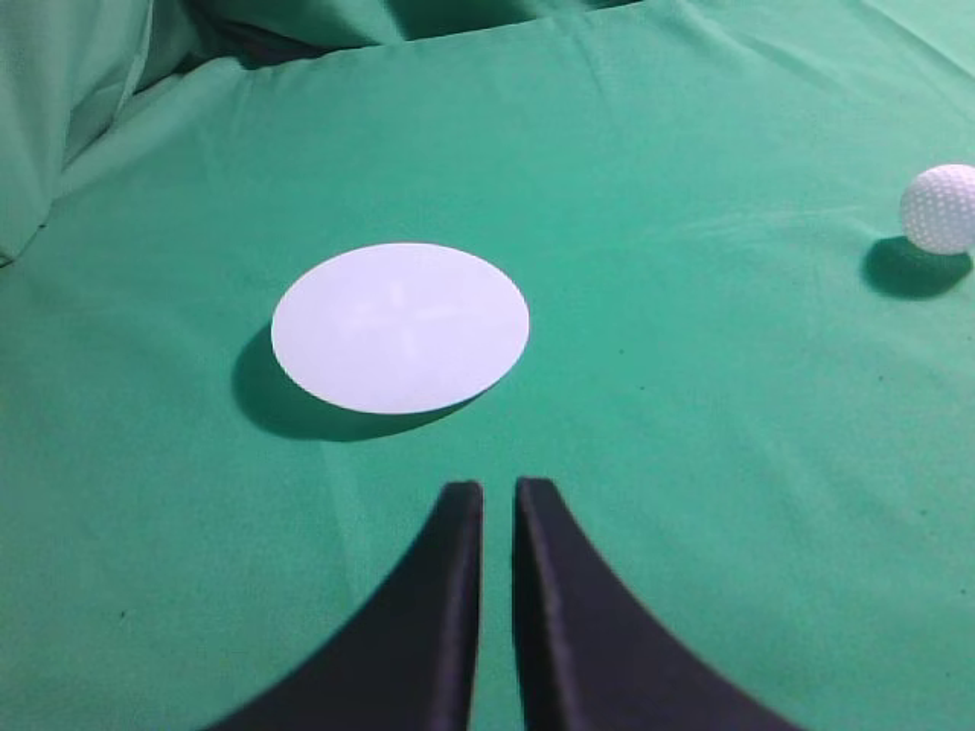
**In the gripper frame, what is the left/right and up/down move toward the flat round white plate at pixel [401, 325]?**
1.7in left / 1.8in down.

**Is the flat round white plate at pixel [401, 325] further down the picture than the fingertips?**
No.

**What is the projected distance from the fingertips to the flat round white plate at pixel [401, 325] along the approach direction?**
8.9in.

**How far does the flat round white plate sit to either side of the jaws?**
1.7in left.

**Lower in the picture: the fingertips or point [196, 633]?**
Point [196, 633].

